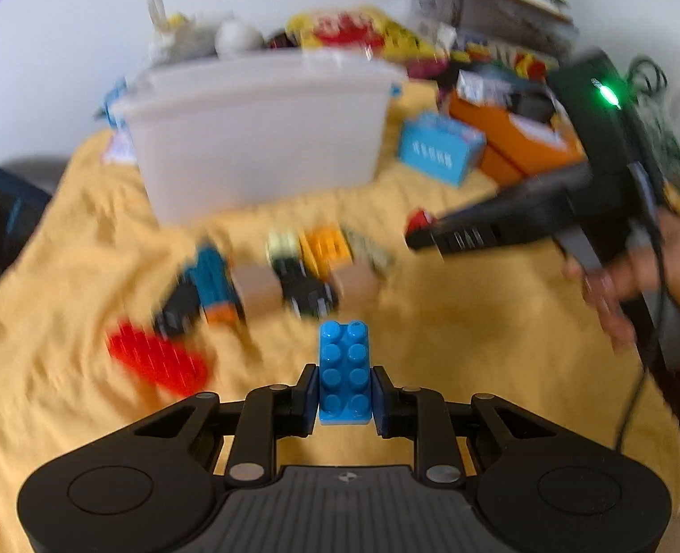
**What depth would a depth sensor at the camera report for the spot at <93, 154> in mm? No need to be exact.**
About 370mm

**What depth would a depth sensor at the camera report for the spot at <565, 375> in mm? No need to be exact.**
About 211mm

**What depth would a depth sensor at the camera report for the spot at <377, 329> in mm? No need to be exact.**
About 233mm

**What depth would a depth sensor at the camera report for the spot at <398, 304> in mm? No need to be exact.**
About 250mm

